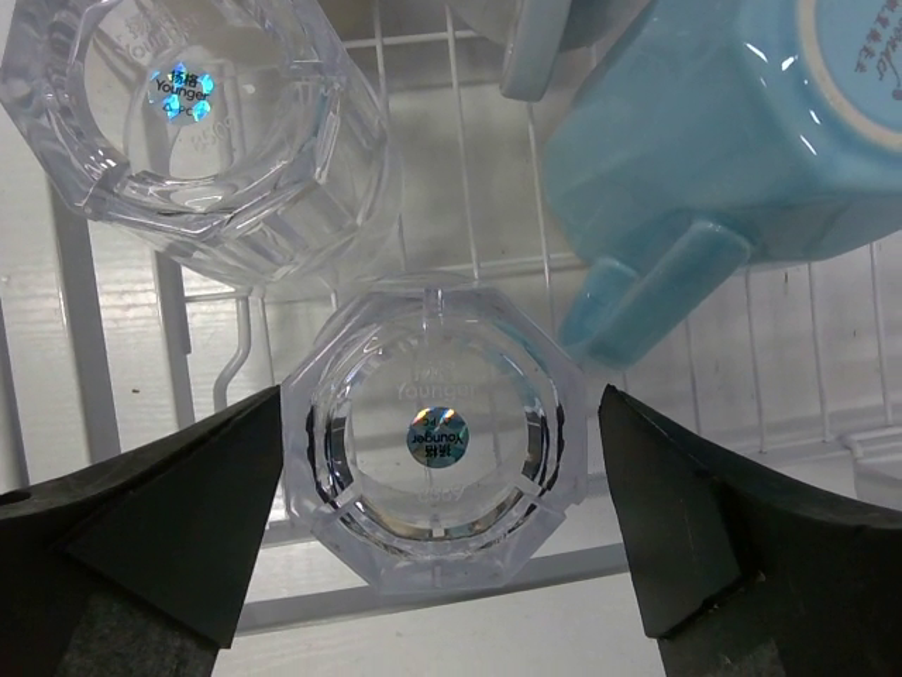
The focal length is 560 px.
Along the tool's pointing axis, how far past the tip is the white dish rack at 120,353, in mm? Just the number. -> 62
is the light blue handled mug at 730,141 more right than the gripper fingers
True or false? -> True
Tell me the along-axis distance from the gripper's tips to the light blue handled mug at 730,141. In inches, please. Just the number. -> 0.6
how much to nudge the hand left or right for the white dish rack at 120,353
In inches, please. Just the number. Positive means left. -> +5.5
